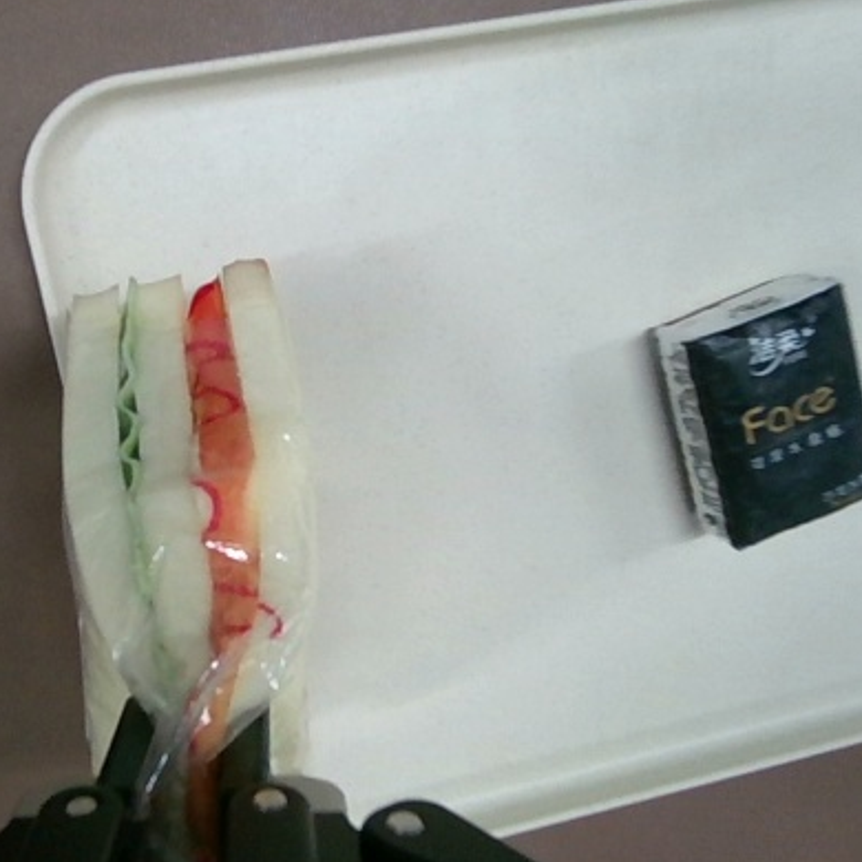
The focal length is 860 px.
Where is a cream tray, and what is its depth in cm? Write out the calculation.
Pixel: (527, 259)
Edge pixels: (509, 22), (625, 802)
Size in pixels = sqrt((625 - 509)^2 + (802 - 22)^2) = 789 px
Real size: about 27.1 cm
Depth = focal length * real size / size in pixels = 860 * 27.1 / 789 = 29.5 cm
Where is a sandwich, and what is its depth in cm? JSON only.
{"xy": [186, 522], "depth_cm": 16.3}
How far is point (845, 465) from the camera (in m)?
0.28
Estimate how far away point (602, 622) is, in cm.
30.1
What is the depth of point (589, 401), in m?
0.28
